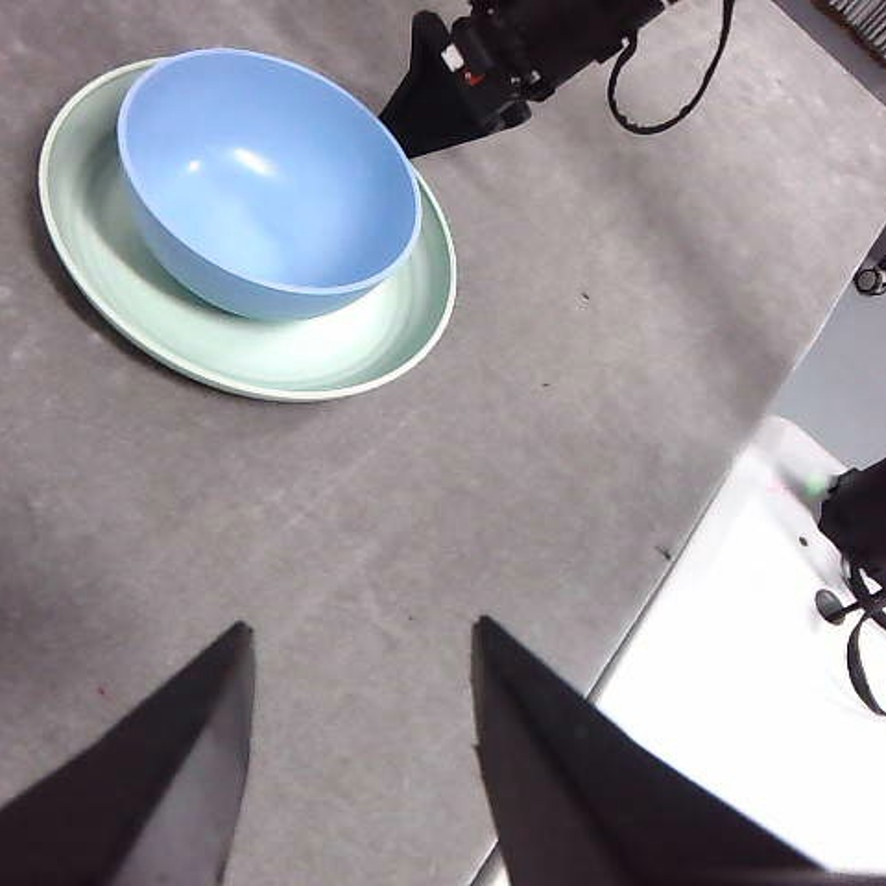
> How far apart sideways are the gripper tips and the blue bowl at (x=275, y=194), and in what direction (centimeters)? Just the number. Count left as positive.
4.7
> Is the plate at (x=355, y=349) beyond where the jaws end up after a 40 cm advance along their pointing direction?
no
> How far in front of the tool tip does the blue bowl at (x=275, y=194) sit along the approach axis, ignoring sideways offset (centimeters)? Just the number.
34.0
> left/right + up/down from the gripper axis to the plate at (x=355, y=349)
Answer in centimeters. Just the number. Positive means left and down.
(0.6, 2.8)
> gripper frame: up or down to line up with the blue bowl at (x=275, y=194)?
up
